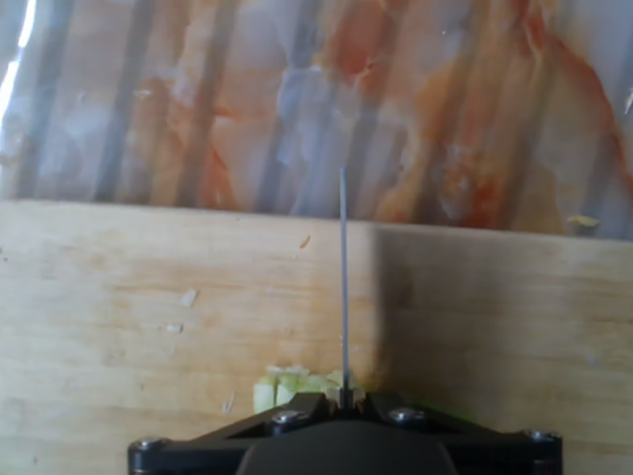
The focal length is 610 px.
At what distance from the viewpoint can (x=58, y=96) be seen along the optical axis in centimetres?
31.4

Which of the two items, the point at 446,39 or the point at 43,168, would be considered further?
the point at 43,168

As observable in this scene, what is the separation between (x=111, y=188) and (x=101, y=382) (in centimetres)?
9.6

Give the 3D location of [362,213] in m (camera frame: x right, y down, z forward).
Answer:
(0.023, -0.012, 0.307)

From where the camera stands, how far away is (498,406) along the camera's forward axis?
29.4 cm

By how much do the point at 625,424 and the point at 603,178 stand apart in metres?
0.120

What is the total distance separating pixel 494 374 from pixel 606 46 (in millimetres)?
168

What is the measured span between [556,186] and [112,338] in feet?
0.756

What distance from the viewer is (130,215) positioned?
298 millimetres

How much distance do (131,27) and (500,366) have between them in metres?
0.245

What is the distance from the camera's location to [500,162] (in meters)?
0.298

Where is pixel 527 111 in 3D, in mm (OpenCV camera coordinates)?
(104, -62, 295)

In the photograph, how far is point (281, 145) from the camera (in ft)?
1.009

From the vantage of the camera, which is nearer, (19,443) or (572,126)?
(572,126)

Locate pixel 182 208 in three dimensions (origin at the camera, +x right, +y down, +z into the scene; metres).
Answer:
(-0.067, -0.015, 0.315)

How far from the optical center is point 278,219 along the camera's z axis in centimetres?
29.3

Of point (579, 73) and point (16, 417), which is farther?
point (16, 417)

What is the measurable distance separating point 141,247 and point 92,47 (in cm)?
10.3

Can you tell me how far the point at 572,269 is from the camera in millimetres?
284

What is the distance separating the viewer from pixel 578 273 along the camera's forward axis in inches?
11.17

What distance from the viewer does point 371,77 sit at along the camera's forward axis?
30.0cm
